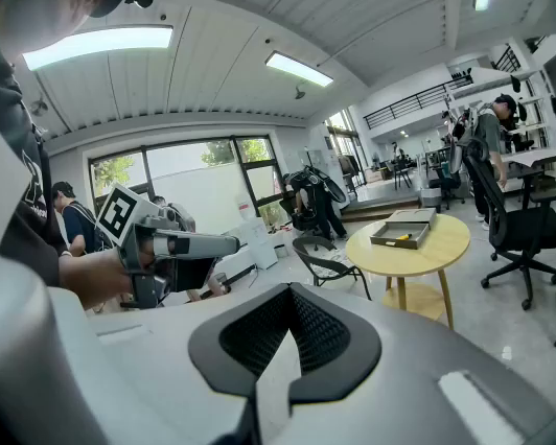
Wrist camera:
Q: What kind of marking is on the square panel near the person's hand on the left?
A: It has a blocky black and white square marker pattern, a bit like a simple QR code.
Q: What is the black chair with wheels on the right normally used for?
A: It is normally used for sitting at a desk while working.
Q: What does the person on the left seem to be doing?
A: Holding up a gripper device
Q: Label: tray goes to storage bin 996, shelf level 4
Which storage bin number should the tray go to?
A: The tray should go to storage bin 996.
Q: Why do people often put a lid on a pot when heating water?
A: A lid keeps the heat in, so the water boils faster.
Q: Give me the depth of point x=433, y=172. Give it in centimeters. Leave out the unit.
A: 320
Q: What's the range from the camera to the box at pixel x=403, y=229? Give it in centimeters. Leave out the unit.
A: 67
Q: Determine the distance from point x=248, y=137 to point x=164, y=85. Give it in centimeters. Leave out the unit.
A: 204
